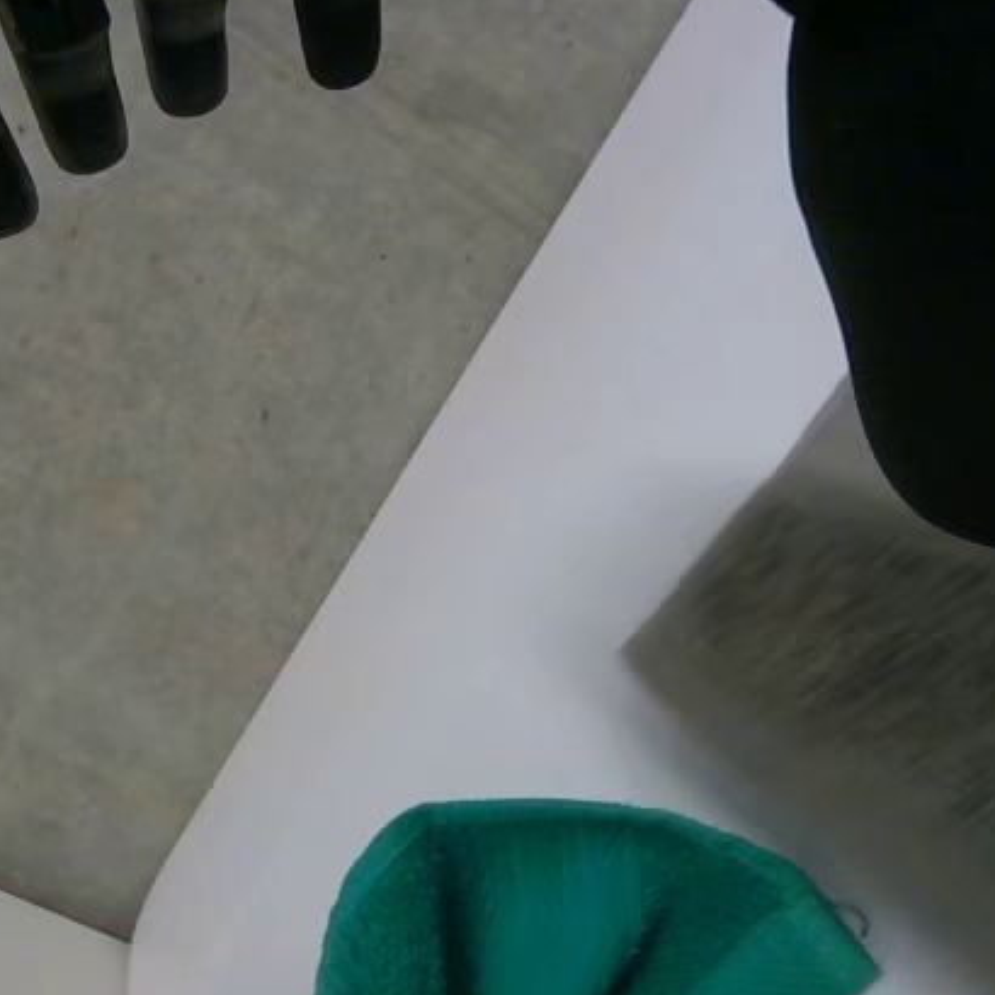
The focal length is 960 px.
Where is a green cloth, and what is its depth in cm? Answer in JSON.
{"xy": [588, 925], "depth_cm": 21.6}
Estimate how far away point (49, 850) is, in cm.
63.8
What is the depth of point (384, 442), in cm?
64.7
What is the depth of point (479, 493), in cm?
50.4
